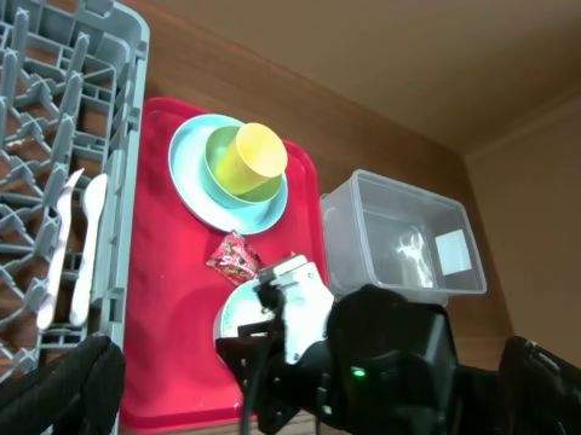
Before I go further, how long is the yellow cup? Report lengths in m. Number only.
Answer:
0.097
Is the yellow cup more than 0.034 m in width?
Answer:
Yep.
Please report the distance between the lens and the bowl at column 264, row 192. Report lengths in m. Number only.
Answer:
0.533
